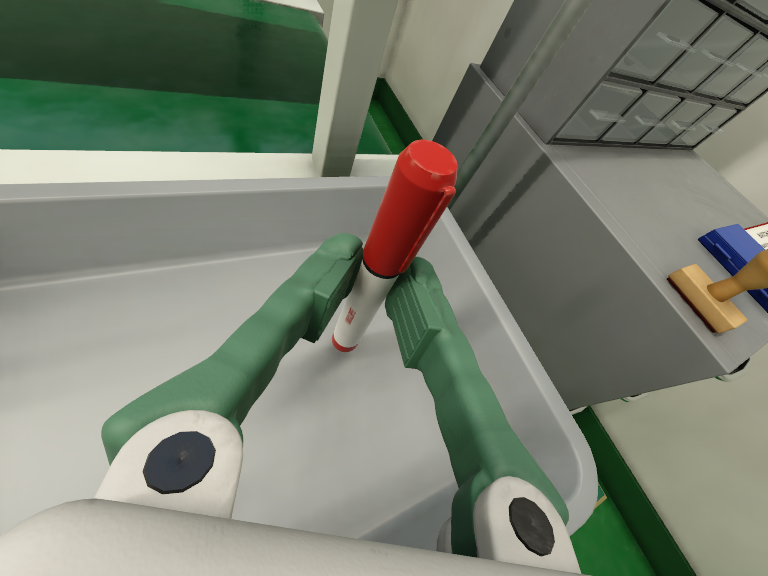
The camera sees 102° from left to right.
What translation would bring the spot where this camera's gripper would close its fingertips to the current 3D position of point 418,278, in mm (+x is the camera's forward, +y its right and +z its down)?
(-15, 17, 2)

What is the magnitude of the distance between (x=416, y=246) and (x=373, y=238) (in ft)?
0.052

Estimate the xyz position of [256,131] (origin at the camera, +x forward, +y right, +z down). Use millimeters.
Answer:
(301, -124, -152)

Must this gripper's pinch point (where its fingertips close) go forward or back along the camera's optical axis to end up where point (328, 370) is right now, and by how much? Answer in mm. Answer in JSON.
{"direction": "forward", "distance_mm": 64}

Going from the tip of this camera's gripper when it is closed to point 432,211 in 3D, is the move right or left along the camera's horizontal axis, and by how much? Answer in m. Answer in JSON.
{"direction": "right", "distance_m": 0.018}

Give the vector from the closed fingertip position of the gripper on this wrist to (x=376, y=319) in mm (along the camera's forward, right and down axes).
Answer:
(94, -2, 29)

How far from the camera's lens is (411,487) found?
0.180 meters

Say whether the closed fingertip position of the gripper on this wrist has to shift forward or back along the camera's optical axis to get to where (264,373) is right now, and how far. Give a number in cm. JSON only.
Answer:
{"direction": "back", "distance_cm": 6.1}

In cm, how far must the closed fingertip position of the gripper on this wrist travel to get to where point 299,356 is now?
9.4

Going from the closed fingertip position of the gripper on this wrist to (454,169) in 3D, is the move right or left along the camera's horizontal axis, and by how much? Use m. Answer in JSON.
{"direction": "right", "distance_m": 0.023}

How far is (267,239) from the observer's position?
0.738ft

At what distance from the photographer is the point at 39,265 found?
0.563 feet

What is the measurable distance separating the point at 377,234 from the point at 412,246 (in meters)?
0.013

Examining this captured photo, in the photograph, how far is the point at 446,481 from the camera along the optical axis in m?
0.188

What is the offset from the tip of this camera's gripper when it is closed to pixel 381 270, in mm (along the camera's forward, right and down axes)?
(-20, 3, -1)

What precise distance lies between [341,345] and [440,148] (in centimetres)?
12.7

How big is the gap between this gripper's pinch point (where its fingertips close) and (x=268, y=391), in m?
0.104

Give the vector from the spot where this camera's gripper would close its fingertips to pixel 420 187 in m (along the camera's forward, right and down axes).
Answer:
(-0.053, 0.014, -0.021)

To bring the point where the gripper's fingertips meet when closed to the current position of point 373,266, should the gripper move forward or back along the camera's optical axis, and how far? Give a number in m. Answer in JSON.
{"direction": "back", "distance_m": 0.020}

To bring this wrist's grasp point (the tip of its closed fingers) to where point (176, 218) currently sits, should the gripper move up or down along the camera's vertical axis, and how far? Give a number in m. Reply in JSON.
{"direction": "up", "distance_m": 0.037}
